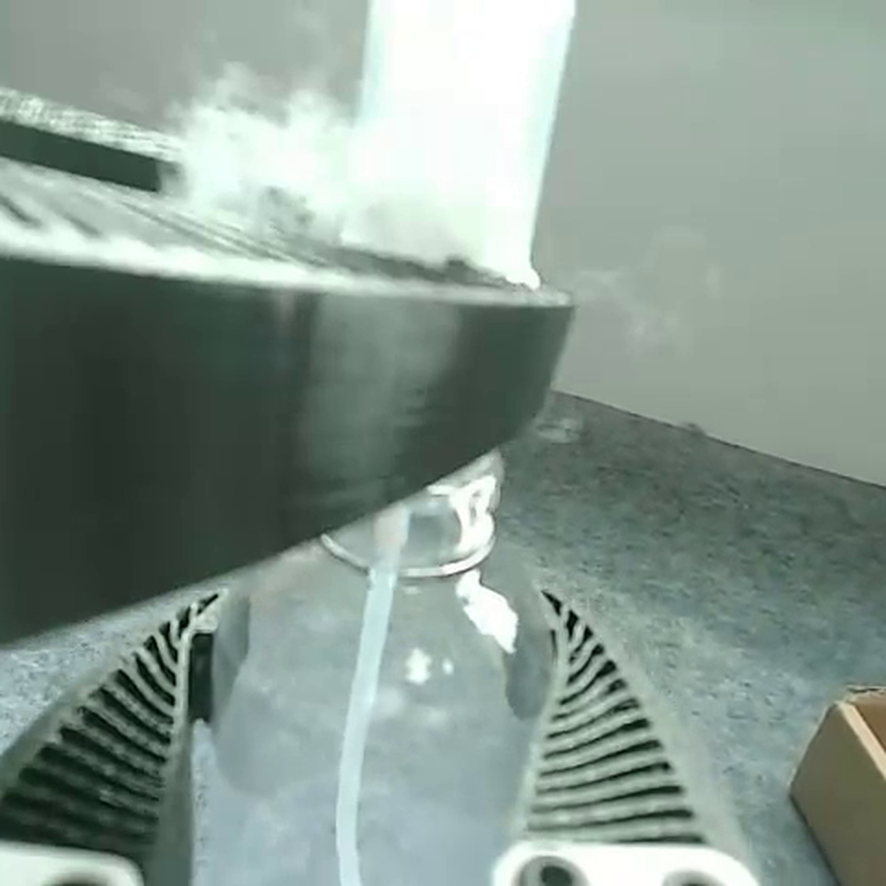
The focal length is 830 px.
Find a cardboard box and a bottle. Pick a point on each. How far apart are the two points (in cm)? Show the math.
Cardboard box: at (859, 785), depth ≈ 22.8 cm
Bottle: at (460, 683), depth ≈ 9.8 cm
Gap across the image ≈ 14.1 cm
Depth gap = 22.8 - 9.8 = 13.0 cm
Straight-line distance = √(gap across the image² + depth gap²) = √(14.1² + 13.0²) = 19.2 cm
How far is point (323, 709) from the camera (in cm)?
9.9
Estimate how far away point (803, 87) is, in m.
0.363
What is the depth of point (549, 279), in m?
0.448
